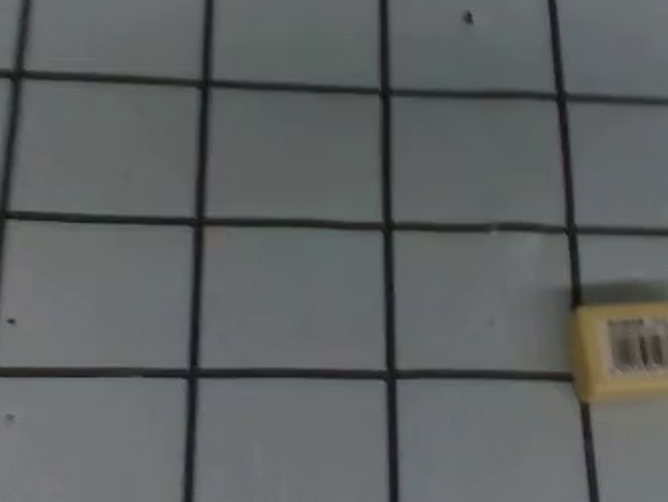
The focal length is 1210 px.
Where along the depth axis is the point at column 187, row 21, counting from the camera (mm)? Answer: Its depth is about 406 millimeters.
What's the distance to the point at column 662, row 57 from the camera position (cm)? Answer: 42.4 centimeters from the camera.
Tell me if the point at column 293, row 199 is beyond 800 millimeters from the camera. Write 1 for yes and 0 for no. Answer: 0
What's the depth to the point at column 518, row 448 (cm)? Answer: Around 36.1 centimeters.
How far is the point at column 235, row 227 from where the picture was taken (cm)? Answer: It's 37.9 centimeters away.
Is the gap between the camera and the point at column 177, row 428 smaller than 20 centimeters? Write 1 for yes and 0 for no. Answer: 0
